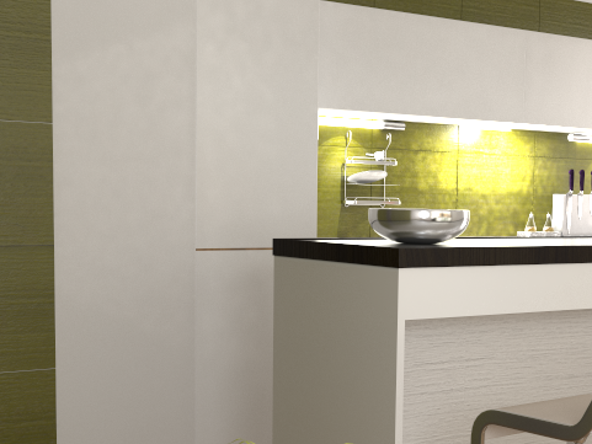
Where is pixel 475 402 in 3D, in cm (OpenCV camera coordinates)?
(56, 56, 335)

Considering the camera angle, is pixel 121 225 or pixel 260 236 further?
pixel 260 236

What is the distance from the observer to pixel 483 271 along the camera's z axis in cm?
307

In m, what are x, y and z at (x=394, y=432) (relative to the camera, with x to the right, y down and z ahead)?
(0.27, 0.57, 2.93)

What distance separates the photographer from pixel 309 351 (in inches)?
130

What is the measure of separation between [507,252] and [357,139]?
6.58ft

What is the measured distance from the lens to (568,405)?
2756 mm

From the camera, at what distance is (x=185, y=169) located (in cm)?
407

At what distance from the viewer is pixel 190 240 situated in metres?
4.09

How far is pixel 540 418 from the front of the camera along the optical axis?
2.58 m

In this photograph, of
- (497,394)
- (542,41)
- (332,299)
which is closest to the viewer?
(332,299)

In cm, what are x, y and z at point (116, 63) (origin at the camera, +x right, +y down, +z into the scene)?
(-62, -55, 393)

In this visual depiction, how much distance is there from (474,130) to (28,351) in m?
2.59

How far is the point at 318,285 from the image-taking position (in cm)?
325

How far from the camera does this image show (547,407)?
2720 mm

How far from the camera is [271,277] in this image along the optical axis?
14.0 feet

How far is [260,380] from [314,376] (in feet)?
3.36

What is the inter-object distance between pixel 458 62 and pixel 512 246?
1949 millimetres

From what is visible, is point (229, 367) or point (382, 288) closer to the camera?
point (382, 288)

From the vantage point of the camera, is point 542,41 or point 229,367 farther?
point 542,41

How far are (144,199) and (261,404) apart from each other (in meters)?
0.93

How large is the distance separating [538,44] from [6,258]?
2726 mm

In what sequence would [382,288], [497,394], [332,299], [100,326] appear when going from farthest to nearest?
[100,326], [497,394], [332,299], [382,288]
